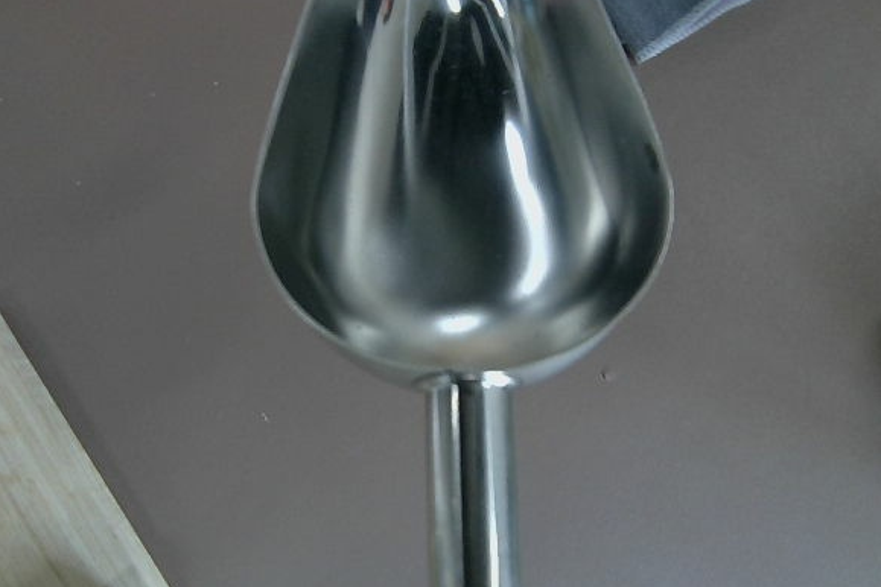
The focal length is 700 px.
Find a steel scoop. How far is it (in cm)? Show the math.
Pixel: (463, 187)
Edge pixels: (292, 301), (632, 301)
Span in the image = 632 - 292 = 340 px
Physical span: about 7.3 cm
Distance = focal length * physical span / span in the image = 700 * 7.3 / 340 = 15.0 cm
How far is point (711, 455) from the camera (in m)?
0.41
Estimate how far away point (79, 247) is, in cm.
38.8
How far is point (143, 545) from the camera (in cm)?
38.5
